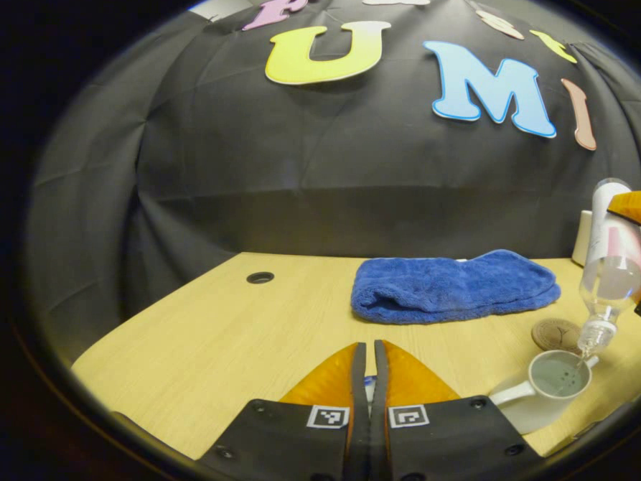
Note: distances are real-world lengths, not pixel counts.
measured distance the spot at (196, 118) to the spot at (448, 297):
0.797 m
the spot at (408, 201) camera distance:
0.484 m
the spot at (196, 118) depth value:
0.517 m
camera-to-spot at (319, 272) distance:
0.484 m
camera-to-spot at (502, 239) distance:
0.456 m
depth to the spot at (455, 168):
0.438 m
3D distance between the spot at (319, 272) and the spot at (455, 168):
0.411 m
